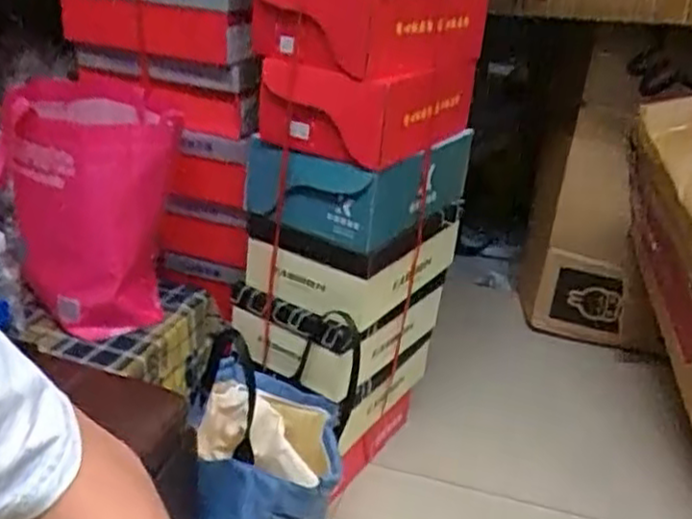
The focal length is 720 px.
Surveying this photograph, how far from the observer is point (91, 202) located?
3.151 ft

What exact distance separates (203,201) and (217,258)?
99 mm

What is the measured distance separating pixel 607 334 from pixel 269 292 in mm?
865

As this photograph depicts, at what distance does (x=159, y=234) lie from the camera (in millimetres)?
1291

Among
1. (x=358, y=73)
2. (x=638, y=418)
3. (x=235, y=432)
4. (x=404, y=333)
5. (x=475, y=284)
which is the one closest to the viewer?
(x=358, y=73)

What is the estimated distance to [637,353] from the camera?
5.131ft

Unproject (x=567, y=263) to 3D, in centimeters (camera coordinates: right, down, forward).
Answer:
(47.8, 0.9, 155.0)

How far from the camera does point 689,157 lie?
1065 millimetres

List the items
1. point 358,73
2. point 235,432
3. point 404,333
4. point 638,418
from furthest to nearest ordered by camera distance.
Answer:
point 638,418 > point 404,333 > point 235,432 > point 358,73

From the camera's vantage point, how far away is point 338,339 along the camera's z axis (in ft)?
3.399

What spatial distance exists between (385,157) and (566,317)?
2.448 feet

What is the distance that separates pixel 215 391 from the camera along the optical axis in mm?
1079

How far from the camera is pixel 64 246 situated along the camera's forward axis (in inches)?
39.33

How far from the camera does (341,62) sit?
0.933 metres

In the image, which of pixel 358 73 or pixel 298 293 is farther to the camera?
pixel 298 293

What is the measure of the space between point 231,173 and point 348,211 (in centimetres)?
25.0

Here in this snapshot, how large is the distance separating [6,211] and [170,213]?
0.302 meters

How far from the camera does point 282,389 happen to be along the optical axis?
3.573 feet

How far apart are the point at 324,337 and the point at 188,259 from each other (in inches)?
13.83

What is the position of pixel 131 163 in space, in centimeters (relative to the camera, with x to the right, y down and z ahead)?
(-28.9, -12.9, 97.1)

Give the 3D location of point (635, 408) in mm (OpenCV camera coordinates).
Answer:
(594, 307, 1473)

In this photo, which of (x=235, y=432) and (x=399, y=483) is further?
(x=399, y=483)
